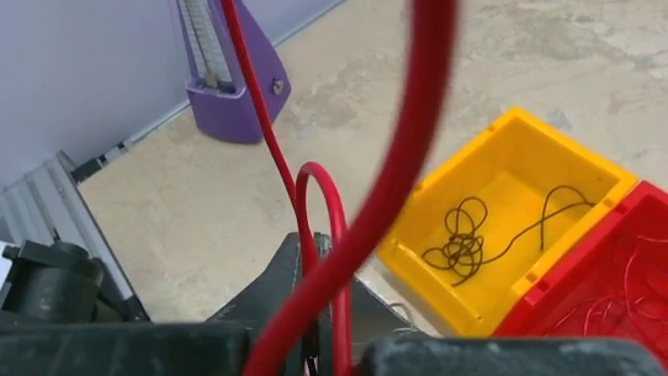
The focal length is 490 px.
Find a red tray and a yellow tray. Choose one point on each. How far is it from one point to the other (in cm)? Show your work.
Red tray: pixel (603, 277), depth ≈ 40.6 cm
Yellow tray: pixel (520, 159), depth ≈ 46.1 cm
Difference in the image plane ≈ 11.4 cm
Depth difference = 46.1 − 40.6 = 5.5 cm
Distance = √(difference in the image plane² + depth difference²) = √(11.4² + 5.5²) = 12.7 cm
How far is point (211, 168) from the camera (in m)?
0.578
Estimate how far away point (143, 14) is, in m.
0.602
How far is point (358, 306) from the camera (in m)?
0.088
